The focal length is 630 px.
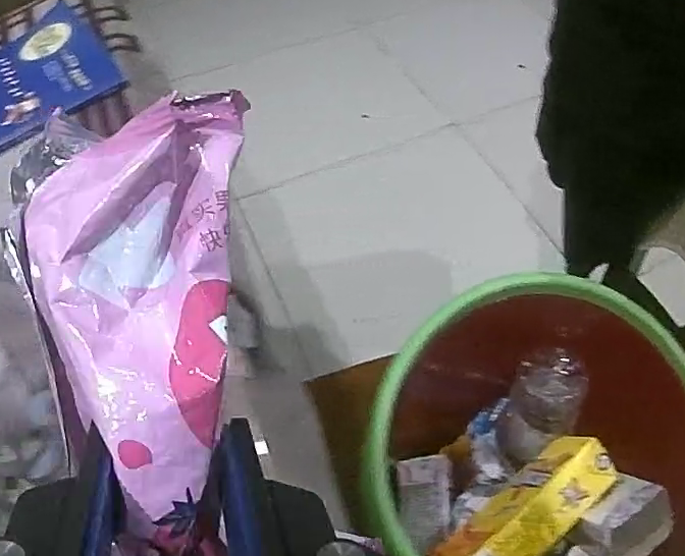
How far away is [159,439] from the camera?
10.0 cm

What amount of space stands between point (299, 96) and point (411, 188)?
1.543 ft

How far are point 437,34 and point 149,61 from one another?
1487mm

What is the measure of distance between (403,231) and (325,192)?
215 mm

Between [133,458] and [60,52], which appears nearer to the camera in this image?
[133,458]

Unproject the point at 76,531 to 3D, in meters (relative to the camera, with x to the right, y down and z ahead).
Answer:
(-0.036, 0.037, 0.078)

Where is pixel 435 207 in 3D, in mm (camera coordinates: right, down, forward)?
(213, -156, 1395)

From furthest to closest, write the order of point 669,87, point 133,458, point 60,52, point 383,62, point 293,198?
1. point 383,62
2. point 293,198
3. point 60,52
4. point 669,87
5. point 133,458

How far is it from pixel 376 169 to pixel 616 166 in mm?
991

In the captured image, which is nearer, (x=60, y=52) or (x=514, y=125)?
(x=60, y=52)

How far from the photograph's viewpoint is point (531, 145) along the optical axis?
1502 millimetres

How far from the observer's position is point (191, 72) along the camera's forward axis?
5.956 ft

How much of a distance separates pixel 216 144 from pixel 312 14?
2.037 meters

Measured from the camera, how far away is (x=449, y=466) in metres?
0.482

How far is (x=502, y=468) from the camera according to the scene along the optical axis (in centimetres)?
46.1

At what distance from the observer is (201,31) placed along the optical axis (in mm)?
1973

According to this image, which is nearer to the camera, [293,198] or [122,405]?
[122,405]

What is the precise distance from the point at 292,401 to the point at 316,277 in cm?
97.3

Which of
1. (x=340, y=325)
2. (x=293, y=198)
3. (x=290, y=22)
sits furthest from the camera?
(x=290, y=22)

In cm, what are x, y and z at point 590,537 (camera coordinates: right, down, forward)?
(17.5, 16.4, 36.9)

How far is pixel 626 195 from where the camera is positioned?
531 millimetres

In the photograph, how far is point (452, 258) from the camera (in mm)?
1307

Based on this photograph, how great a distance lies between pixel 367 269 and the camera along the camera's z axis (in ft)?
4.268
